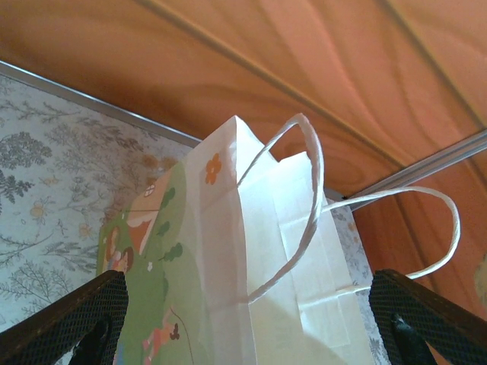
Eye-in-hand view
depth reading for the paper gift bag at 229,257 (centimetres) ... 19.3
